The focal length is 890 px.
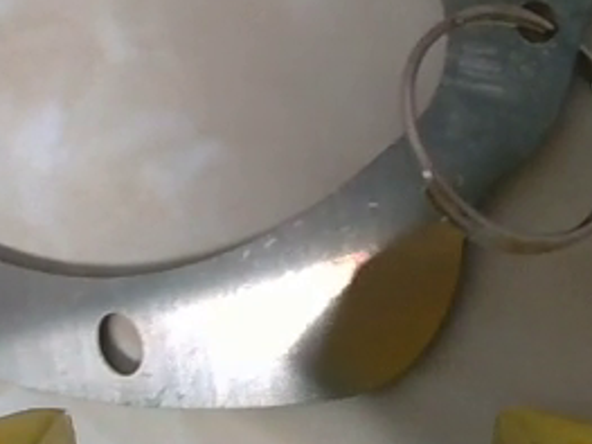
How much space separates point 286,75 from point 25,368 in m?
0.071

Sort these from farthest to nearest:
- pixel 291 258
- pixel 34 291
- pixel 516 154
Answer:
pixel 34 291
pixel 291 258
pixel 516 154

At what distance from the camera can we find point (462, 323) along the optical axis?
0.325 ft

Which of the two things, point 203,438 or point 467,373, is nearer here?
point 467,373

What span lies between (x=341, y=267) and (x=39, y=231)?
0.056 m

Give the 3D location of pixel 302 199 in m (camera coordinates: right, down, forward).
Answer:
(0.001, -0.003, 0.108)

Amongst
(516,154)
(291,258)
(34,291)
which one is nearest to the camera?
(516,154)

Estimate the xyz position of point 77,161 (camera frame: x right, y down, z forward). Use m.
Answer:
(-0.032, -0.009, 0.130)

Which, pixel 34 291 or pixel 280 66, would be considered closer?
pixel 280 66

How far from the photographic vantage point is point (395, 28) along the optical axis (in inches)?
3.81

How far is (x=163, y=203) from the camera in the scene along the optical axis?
122 millimetres

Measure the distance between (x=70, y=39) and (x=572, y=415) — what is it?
8.4cm

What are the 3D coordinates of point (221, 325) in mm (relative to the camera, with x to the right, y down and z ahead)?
(-10, 13, 118)

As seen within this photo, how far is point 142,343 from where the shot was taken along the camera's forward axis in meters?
0.128

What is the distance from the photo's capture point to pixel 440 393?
10.2 cm

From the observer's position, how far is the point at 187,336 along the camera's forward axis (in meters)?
0.122

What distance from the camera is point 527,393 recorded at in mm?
96

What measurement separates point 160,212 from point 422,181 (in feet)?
0.134

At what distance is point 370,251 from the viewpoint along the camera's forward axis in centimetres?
10.3

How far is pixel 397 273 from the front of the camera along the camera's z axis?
10.1 cm

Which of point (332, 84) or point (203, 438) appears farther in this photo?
point (203, 438)

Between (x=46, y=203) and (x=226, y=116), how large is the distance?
0.039 meters
